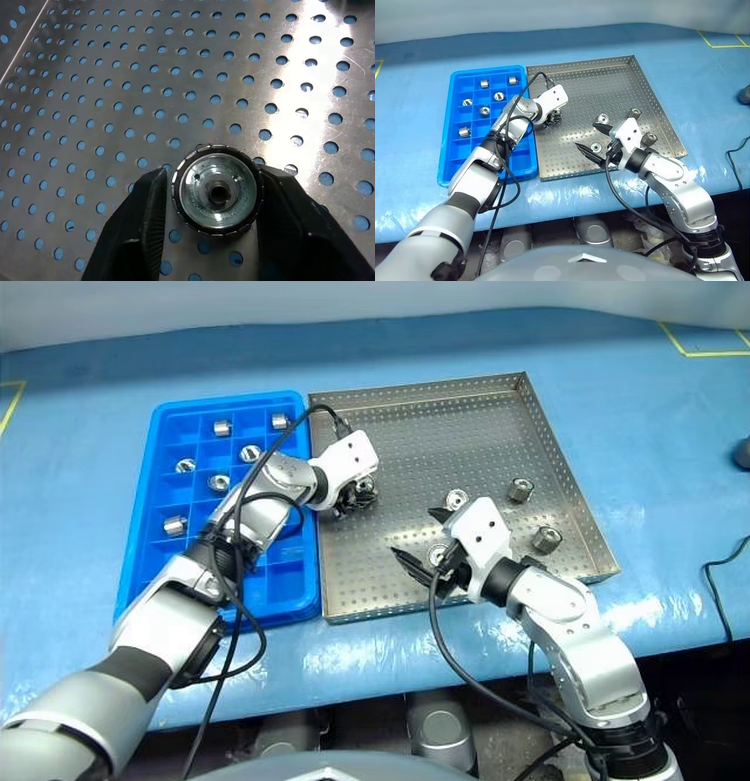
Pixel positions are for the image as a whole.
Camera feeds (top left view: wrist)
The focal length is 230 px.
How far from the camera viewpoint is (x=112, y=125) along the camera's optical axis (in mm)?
152

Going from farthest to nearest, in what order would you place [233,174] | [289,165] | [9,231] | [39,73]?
[39,73] > [9,231] > [289,165] > [233,174]

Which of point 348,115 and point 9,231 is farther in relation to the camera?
point 9,231

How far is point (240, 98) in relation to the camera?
134 mm

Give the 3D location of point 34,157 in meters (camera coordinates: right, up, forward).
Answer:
(-0.107, -0.010, 0.159)

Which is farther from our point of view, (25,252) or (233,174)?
(25,252)

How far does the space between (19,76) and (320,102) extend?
0.749ft

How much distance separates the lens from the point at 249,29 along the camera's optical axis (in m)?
0.148

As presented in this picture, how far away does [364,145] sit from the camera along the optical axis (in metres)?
0.110

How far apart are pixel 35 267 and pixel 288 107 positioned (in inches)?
6.73

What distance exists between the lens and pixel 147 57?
0.536 ft

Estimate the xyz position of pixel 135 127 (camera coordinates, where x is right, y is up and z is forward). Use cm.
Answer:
(-3.3, 1.0, 14.6)

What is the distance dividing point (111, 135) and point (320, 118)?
0.402 ft

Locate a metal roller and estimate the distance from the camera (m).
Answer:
(218, 196), 0.091 m

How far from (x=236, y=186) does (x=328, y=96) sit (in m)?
0.076

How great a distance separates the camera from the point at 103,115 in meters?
0.156

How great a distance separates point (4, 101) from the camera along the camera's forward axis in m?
0.186

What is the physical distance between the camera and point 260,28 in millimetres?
146
